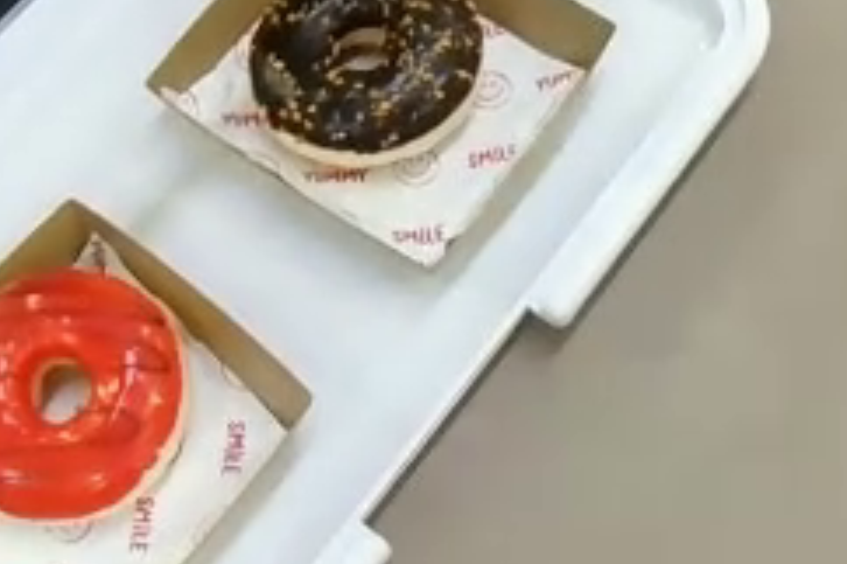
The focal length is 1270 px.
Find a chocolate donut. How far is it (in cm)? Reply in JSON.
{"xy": [369, 47], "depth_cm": 49.5}
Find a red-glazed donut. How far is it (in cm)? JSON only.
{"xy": [89, 324], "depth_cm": 43.4}
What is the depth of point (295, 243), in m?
0.488
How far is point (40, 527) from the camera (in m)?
0.439
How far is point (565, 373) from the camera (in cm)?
47.4
